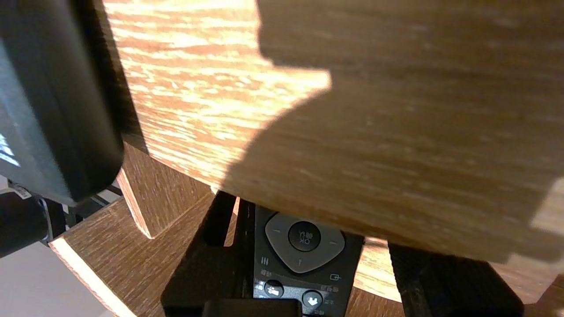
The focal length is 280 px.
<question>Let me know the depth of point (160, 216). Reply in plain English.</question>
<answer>Roughly 0.207m from the viewpoint.</answer>
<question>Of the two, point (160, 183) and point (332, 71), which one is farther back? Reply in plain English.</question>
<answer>It's point (160, 183).</answer>
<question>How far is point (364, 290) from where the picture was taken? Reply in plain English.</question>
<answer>0.215m or so.</answer>
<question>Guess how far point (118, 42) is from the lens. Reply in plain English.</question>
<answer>About 0.064m from the camera.</answer>
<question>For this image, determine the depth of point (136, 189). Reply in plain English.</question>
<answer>Estimated at 0.184m.</answer>
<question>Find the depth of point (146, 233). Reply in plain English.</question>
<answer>About 0.204m from the camera.</answer>
